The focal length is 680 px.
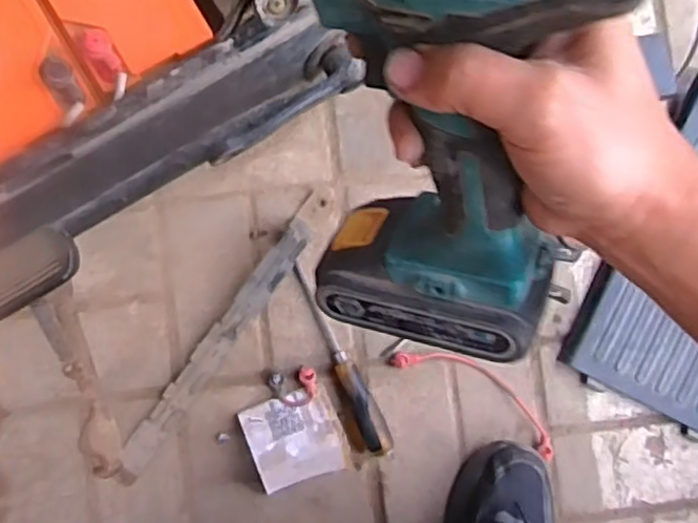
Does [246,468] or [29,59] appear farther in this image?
[246,468]

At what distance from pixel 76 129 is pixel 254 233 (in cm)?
34.9

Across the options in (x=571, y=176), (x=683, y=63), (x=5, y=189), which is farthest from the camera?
(x=683, y=63)

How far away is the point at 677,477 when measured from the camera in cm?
80.5

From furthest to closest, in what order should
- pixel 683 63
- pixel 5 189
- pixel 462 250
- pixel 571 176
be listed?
pixel 683 63 → pixel 5 189 → pixel 462 250 → pixel 571 176

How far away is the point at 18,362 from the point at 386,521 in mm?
423

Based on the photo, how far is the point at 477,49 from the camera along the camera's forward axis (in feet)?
0.80

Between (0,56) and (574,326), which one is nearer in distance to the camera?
(0,56)

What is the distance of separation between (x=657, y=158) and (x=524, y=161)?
46 mm

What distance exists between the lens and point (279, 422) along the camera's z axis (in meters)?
0.69

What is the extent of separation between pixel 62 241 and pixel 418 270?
23.4 cm

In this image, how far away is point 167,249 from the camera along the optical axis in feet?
2.29

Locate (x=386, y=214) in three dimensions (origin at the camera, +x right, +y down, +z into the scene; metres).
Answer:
(0.018, -0.024, 0.352)

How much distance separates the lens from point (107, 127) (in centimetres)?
37.7

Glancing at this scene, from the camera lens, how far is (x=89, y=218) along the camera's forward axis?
0.47 m

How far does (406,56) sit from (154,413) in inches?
20.97

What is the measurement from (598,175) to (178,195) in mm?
523

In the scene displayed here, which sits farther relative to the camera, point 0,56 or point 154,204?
point 154,204

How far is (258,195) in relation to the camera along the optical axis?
725mm

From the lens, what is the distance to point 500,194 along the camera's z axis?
295mm

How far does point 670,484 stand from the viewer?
803mm

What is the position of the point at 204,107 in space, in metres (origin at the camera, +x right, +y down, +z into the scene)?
(-0.091, -0.097, 0.418)

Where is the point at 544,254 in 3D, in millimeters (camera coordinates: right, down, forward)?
(87, -3, 322)
